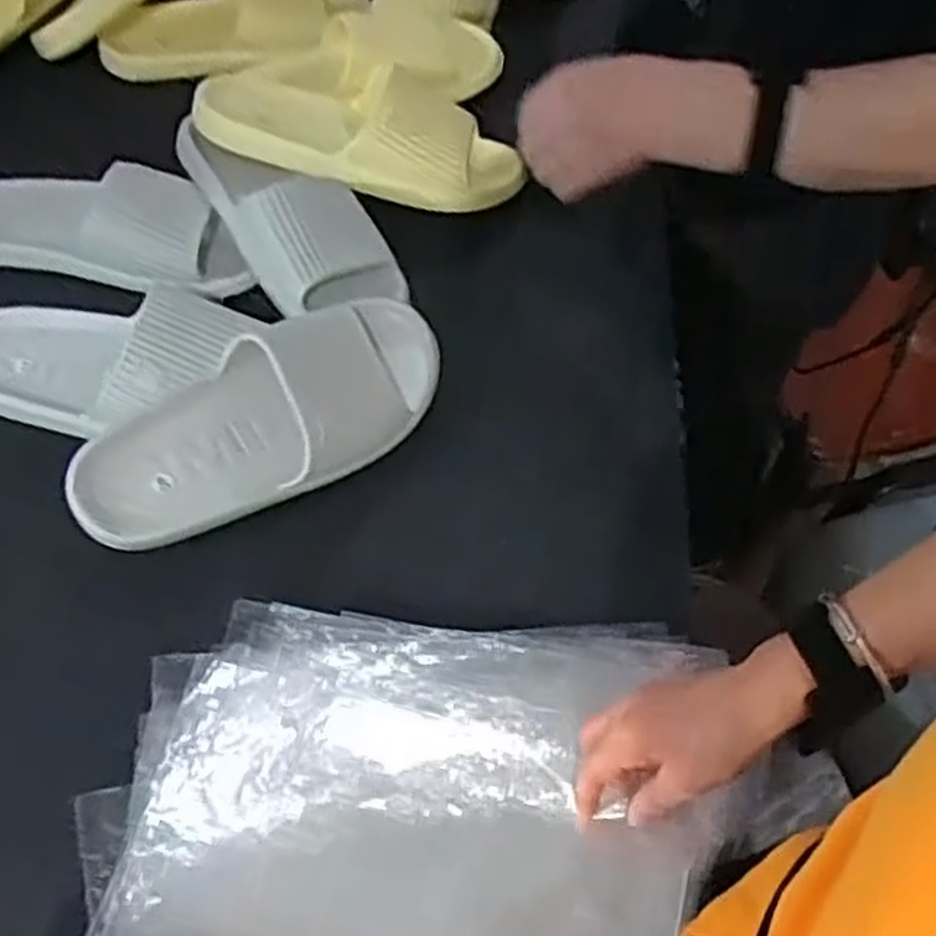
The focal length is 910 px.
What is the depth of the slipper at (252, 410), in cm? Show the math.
Edges: (65, 500), (440, 351)
True size across the view ≈ 28.0 cm
Apparent size = sqrt((440 - 65)^2 + (500 - 351)^2) = 404 px
Distance = focal length * true size / apparent size = 910 * 28.0 / 404 = 63.1 cm
